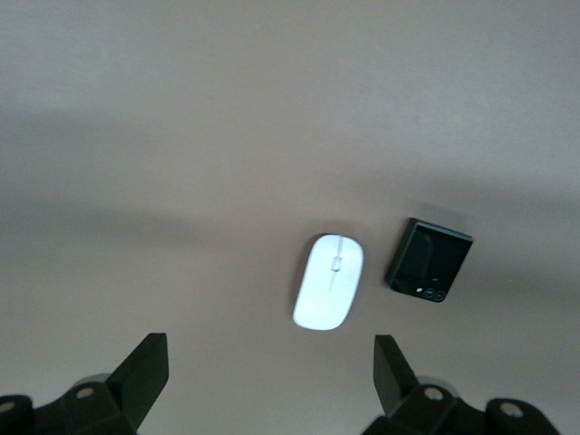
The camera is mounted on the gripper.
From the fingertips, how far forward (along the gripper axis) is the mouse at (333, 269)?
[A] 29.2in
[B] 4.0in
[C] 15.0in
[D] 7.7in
D
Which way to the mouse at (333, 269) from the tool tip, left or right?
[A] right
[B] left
A
